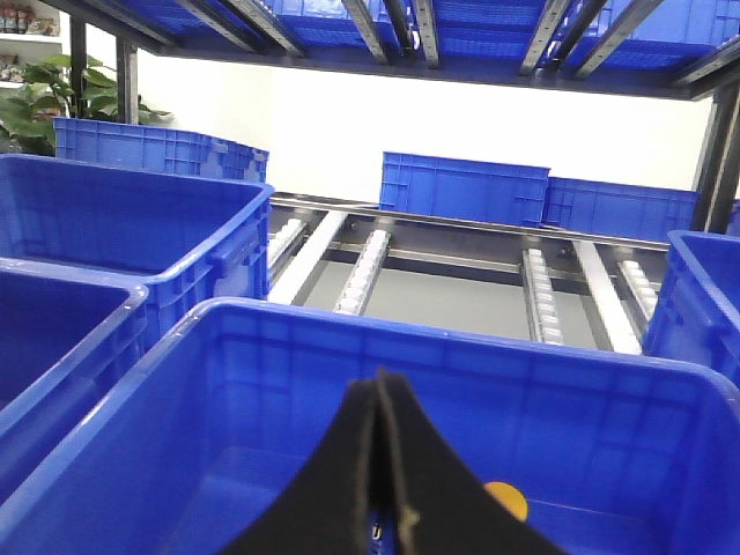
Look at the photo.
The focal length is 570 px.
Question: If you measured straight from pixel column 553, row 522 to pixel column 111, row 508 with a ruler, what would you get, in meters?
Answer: Roughly 0.361 m.

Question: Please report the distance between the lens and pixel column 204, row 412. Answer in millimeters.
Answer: Roughly 504 mm.

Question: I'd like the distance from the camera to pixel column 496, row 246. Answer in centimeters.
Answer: Roughly 113.7 cm.

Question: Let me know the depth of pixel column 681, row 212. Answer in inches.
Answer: Roughly 69.4 in.

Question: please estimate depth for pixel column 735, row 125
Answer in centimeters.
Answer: Roughly 169.6 cm.

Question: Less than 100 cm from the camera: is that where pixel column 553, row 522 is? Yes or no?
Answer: Yes.

